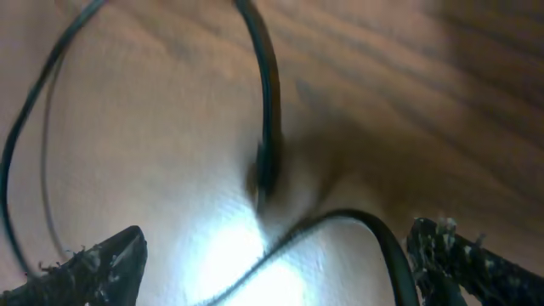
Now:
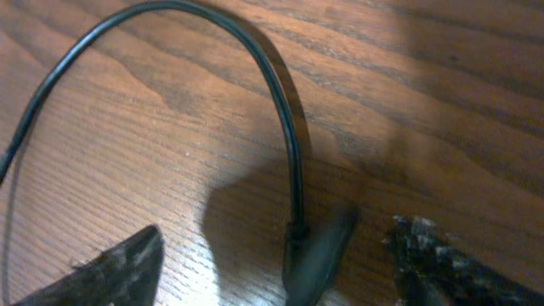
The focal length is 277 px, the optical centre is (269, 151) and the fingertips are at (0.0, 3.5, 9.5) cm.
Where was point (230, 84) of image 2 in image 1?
[220, 40]
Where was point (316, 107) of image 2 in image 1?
[287, 62]
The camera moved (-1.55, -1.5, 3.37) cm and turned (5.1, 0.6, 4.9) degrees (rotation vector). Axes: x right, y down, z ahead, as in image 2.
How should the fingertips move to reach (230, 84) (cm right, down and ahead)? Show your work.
In image 1: (220, 40)
Lens distortion: small
Without the rotation = (220, 40) rotated by (-5.1, -0.6, -4.9) degrees = (211, 72)
Disparity in x = 211 − 230 = -19 px
Pixels from centre = 211 − 269 = -58 px
Depth = (focal length × move right − pixels from centre × move ahead) ÷ disparity = (277 × (-1.55) − (-58) × 3.37) ÷ (-19) = (-429.35 − (-195.46)) ÷ (-19) = -233.89 ÷ (-19) = 12.3 cm
Right of the camera = (x − centre x) × depth ÷ focal length = (230 − 269) × 12.3 ÷ 277 = -1.7 cm
Down from the camera = (y − centre y) × depth ÷ focal length = (84 − 151) × 12.3 ÷ 277 = -3.0 cm
From the fingertips = (right, down, depth) − fingertips = (-1.7, -3.0, 12.3) − (0.0, 3.5, 9.5) = (-1.7, -6.5, 2.8) cm
Between the fingers? no
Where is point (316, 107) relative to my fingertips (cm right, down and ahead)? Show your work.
In image 1: (287, 62)
Lens distortion: small
Without the rotation = (287, 62) rotated by (-5.1, -0.6, -4.9) degrees = (277, 87)
Disparity in x = 277 − 316 = -39 px
Pixels from centre = 277 − 269 = 8 px
Depth = (focal length × move right − pixels from centre × move ahead) ÷ disparity = (277 × (-1.55) − 8 × 3.37) ÷ (-39) = (-429.35 − 26.96) ÷ (-39) = -456.31 ÷ (-39) = 11.7 cm
Right of the camera = (x − centre x) × depth ÷ focal length = (316 − 269) × 11.7 ÷ 277 = 2.0 cm
Down from the camera = (y − centre y) × depth ÷ focal length = (107 − 151) × 11.7 ÷ 277 = -1.9 cm
From the fingertips = (right, down, depth) − fingertips = (2.0, -1.9, 11.7) − (0.0, 3.5, 9.5) = (2.0, -5.4, 2.2) cm
Between the fingers? no
